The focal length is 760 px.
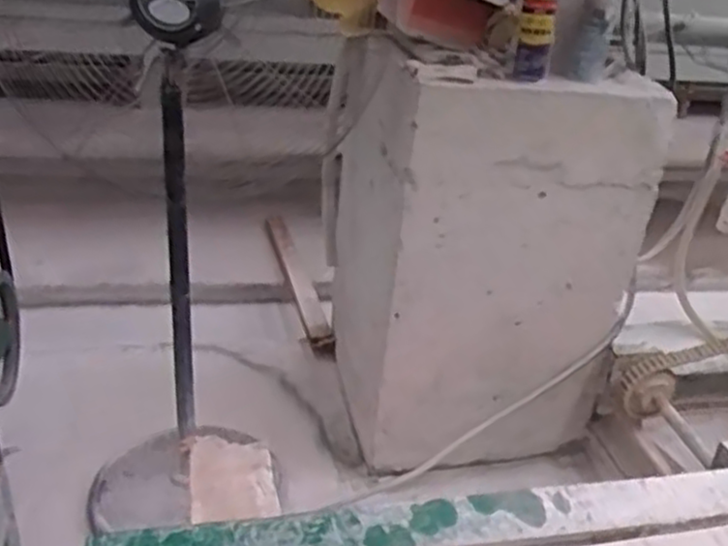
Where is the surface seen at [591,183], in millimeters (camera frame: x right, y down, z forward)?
(452, -178, 1475)

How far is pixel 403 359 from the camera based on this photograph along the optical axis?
1611 millimetres

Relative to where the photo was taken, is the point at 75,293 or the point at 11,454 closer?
the point at 11,454

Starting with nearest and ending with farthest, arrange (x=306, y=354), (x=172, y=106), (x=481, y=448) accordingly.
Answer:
(x=172, y=106), (x=481, y=448), (x=306, y=354)

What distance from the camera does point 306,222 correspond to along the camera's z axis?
276.9 cm

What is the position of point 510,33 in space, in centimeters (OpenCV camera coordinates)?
(28.8, -47.1, 146.9)

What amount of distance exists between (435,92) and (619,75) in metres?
0.409

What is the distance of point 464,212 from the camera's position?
1.456m

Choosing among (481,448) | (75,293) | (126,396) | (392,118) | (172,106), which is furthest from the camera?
(75,293)

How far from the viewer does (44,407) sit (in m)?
1.845

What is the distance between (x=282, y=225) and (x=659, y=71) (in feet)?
4.760

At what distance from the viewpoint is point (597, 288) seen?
161.3 centimetres

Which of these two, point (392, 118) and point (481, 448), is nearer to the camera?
point (392, 118)

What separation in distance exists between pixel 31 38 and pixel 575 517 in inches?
76.44

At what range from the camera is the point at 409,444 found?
1715 mm

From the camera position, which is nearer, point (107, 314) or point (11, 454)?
point (11, 454)

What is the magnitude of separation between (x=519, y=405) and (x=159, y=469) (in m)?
0.815

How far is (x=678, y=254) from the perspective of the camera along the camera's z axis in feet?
8.300

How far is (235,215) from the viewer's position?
8.722 feet

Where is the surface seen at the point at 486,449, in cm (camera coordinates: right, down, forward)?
(28.4, 41.0, 173.8)

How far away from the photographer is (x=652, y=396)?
1599 mm

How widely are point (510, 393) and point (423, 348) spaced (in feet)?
0.840

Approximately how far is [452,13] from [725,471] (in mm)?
968
